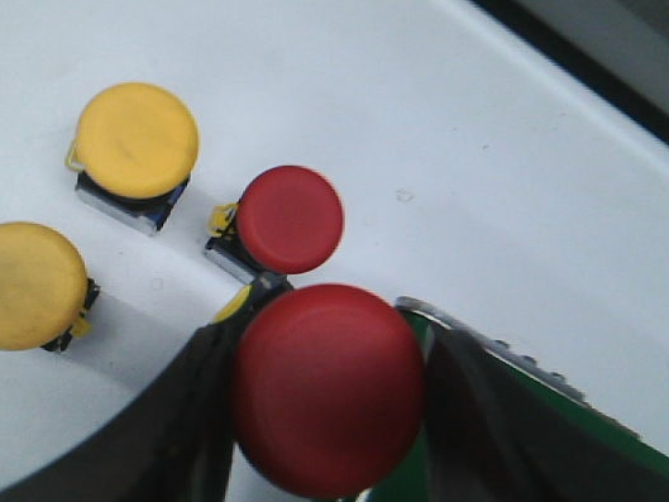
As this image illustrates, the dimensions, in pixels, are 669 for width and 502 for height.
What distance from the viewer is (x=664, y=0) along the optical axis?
28.2 centimetres

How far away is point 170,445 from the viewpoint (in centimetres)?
7.8

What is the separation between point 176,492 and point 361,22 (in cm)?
28.1

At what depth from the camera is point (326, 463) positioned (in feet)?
0.36

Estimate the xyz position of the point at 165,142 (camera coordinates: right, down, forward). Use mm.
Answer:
(-55, -36, 201)

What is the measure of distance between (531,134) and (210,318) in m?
0.20

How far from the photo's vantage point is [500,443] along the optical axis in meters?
0.08

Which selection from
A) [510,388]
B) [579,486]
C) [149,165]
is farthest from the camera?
[149,165]

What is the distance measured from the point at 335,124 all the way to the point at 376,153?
0.03m

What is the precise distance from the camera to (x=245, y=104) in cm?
29.0

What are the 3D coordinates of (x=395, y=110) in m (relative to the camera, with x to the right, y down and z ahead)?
(0.031, -0.072, 0.315)

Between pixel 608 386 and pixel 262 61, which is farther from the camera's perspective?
pixel 608 386

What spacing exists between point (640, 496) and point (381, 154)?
0.825ft

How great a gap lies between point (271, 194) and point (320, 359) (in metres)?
0.11

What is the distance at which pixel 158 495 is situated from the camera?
2.82 inches

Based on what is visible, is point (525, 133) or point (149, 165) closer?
point (149, 165)

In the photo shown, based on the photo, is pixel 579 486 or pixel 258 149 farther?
pixel 258 149

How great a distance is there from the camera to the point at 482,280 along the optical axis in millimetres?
318

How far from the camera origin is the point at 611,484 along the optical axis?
0.235 ft

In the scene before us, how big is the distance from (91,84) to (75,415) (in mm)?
139

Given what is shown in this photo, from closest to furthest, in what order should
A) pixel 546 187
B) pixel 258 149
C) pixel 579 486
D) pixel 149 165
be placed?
pixel 579 486, pixel 149 165, pixel 258 149, pixel 546 187

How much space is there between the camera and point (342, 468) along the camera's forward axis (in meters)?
0.11

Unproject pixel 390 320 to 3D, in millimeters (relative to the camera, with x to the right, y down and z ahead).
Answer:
(11, 13, 118)
